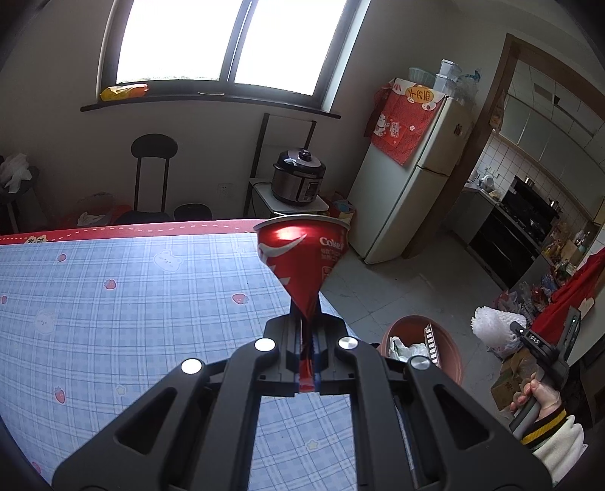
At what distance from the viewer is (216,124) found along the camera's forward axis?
3.589 feet

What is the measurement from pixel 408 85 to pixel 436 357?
1540mm

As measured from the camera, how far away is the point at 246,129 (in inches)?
47.61

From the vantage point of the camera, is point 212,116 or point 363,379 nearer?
point 363,379

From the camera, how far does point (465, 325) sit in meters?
1.565

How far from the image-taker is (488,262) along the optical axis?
7.888ft

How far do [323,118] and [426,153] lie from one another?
0.704 m

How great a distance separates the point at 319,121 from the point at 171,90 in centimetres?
95.5

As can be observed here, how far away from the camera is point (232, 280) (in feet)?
1.459

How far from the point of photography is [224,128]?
3.727 ft

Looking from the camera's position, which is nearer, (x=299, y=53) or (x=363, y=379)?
(x=363, y=379)

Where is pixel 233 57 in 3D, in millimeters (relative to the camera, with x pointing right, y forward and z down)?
(-391, 957, -1030)

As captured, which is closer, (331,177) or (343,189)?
(331,177)

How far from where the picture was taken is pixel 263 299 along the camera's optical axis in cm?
43.1

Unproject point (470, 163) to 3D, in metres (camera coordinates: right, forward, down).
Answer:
(1.376, 1.469, -0.647)

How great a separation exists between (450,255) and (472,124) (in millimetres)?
1663

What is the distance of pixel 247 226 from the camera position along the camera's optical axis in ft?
1.905

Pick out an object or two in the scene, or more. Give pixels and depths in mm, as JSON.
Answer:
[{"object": "checked table", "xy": [132, 302], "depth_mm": 329}, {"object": "brown trash bin", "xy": [450, 351], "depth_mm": 491}, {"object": "crushed red cola can", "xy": [303, 261], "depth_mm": 91}]
